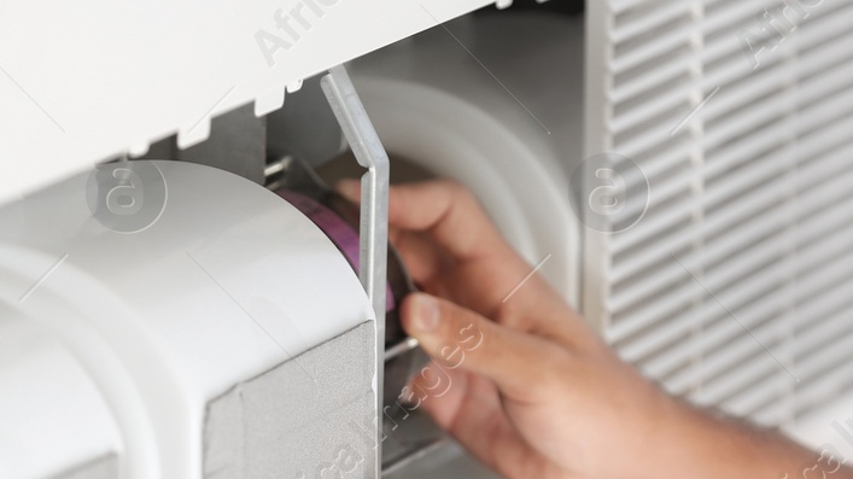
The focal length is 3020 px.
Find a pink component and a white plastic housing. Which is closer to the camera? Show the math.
Pink component: at (334, 232), depth: about 136.2 cm
White plastic housing: at (36, 422), depth: about 115.9 cm
Compare the depths: 115.9 < 136.2
Closer to the camera: white plastic housing
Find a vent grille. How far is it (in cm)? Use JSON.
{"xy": [757, 170], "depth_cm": 158.1}
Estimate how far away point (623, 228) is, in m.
1.496
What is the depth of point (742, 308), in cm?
160.3
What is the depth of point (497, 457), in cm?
149.0
